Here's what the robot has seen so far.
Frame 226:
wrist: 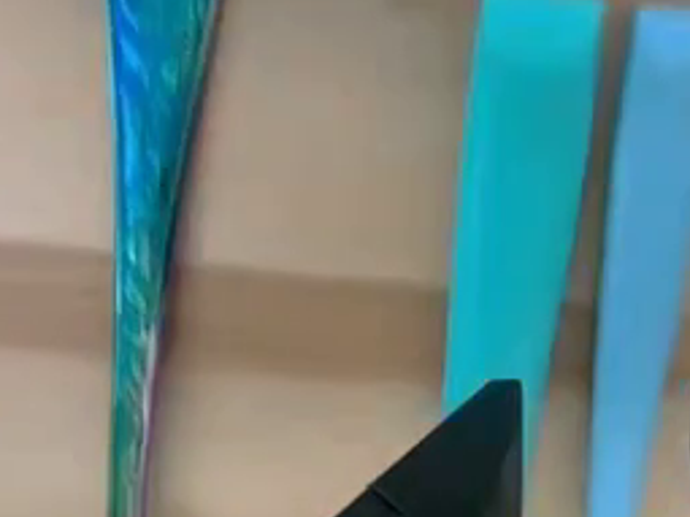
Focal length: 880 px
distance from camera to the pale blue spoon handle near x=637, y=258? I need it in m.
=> 0.135 meters, roughly.
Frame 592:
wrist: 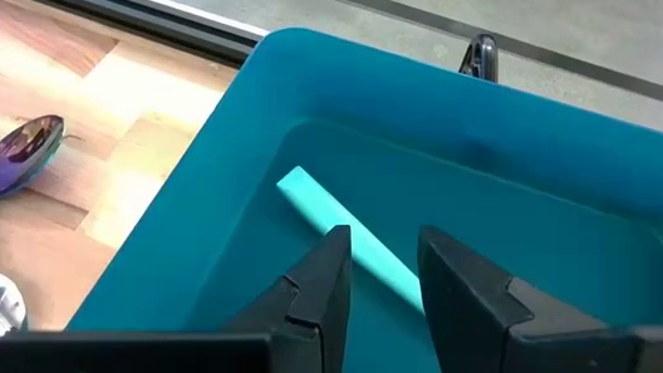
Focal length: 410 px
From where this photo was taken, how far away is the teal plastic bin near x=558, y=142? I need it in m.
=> Roughly 0.204 meters.
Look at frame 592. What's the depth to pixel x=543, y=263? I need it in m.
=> 0.215 meters or so.
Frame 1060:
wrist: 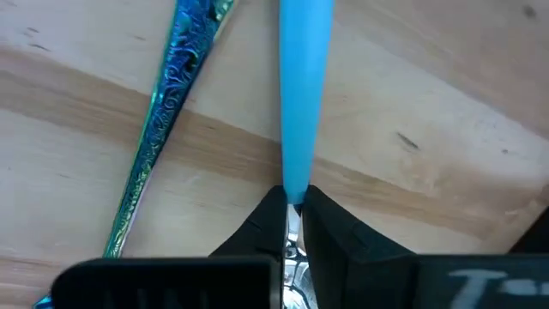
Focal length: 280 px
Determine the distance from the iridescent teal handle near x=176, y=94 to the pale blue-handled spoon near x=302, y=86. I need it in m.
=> Roughly 0.038 meters in a straight line.
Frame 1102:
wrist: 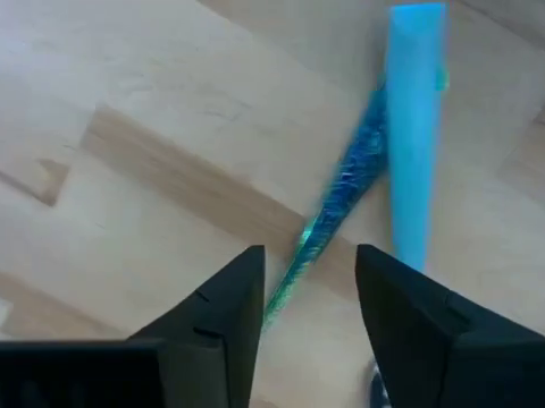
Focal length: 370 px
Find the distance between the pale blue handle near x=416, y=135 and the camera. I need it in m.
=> Close to 0.113 meters.
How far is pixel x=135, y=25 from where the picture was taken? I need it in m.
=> About 0.122 meters.
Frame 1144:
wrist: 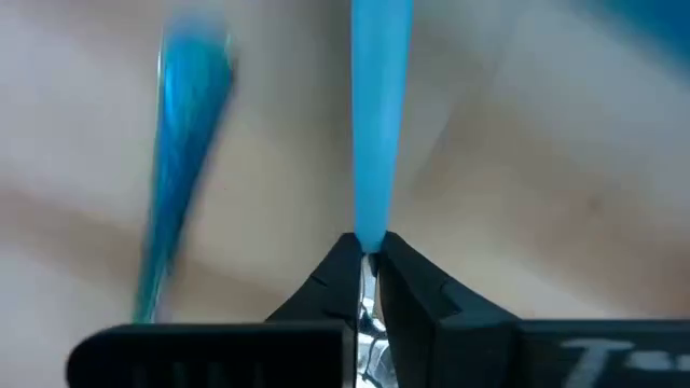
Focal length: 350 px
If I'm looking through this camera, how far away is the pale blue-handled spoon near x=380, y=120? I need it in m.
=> I'd estimate 0.098 meters.
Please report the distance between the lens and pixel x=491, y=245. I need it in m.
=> I'd say 0.129 meters.
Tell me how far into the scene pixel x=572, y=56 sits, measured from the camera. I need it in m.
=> Looks like 0.123 meters.
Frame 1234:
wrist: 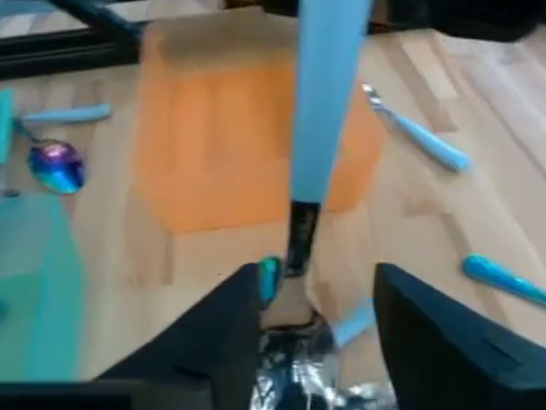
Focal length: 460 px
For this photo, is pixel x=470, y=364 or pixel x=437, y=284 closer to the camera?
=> That's pixel x=470, y=364.
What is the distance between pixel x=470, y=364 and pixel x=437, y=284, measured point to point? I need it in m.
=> Roughly 0.267 meters.
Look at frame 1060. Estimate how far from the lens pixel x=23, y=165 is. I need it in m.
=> About 0.090 meters from the camera.
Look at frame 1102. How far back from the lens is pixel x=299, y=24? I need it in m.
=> Close to 0.117 meters.
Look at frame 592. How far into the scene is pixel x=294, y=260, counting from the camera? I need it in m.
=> Estimated at 0.222 meters.
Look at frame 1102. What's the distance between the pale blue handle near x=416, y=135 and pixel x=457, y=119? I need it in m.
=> I get 0.018 meters.
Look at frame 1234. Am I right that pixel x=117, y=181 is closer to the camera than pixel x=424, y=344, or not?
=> No
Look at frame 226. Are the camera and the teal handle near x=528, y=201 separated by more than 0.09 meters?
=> Yes
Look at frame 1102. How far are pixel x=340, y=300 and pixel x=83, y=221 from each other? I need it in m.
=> roughly 0.098 meters
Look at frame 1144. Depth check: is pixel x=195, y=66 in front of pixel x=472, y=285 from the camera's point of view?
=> Yes
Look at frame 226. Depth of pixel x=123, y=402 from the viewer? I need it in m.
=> That's 0.164 meters.
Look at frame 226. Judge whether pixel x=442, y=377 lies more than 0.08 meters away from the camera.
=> Yes
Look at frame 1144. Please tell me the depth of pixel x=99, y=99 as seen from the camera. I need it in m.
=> It's about 0.107 meters away.
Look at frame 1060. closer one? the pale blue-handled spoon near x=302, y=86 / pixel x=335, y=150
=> I'd say the pale blue-handled spoon near x=302, y=86.
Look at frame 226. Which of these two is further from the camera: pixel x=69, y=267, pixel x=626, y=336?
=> pixel x=69, y=267
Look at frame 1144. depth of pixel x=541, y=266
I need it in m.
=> Roughly 0.132 meters from the viewpoint.
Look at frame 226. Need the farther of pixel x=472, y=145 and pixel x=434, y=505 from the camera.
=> Pixel x=472, y=145 is further.
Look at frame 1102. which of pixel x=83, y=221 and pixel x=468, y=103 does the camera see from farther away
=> Pixel x=83, y=221 sits farther back.
